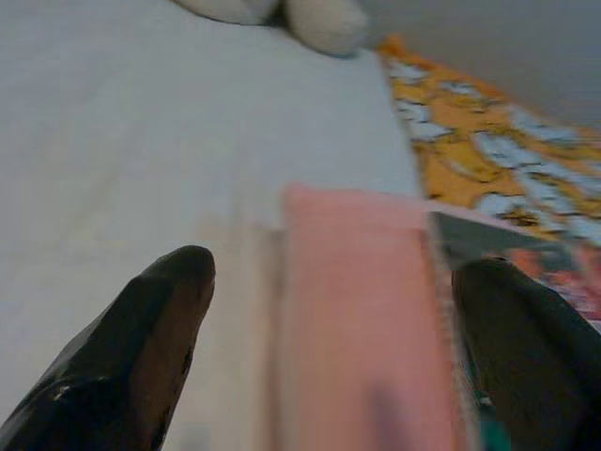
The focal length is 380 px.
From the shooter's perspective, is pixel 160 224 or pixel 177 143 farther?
pixel 177 143

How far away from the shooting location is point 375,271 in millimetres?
228

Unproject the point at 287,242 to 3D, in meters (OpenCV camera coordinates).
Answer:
(-0.013, 0.014, 0.313)

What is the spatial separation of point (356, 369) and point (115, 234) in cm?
24.0

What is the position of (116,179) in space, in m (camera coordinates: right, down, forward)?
(-0.183, -0.045, 0.371)

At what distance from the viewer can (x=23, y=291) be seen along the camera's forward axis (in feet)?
0.867

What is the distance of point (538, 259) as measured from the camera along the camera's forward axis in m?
0.238

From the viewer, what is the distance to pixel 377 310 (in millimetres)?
207

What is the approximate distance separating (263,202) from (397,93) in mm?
526

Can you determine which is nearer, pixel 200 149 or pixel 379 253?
pixel 379 253

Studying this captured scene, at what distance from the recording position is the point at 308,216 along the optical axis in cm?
30.1

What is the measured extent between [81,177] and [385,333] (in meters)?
0.318

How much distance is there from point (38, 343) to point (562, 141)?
1087 mm

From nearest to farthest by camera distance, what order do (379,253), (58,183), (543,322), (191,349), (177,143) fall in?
(543,322) → (191,349) → (379,253) → (58,183) → (177,143)

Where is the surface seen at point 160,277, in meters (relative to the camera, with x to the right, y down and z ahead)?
(-0.030, 0.011, 0.078)

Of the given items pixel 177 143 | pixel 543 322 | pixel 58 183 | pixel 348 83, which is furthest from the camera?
pixel 348 83

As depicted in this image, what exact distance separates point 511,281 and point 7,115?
48.2 cm

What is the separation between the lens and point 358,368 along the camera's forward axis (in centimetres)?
18.9

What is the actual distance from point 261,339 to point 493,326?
0.232 metres

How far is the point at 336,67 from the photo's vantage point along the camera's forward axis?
82.7cm

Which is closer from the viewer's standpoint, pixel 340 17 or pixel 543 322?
pixel 543 322

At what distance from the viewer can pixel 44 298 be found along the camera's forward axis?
265 millimetres

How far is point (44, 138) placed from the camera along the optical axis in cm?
38.1
